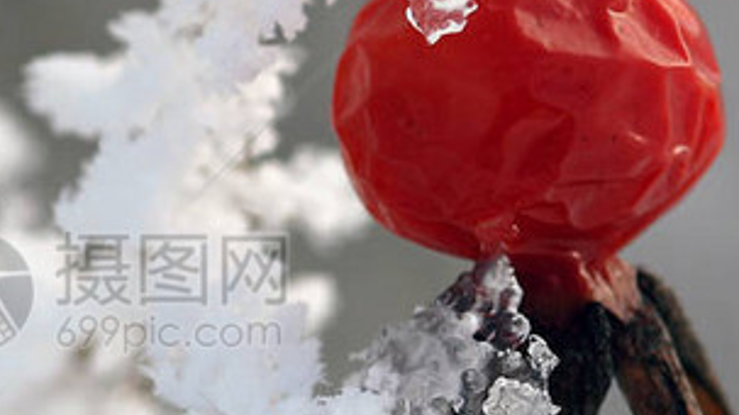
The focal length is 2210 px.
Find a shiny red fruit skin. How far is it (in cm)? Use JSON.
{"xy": [535, 111], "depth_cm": 7.0}
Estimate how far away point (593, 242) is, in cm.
7.3
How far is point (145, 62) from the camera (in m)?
0.079
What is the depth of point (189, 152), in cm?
7.9
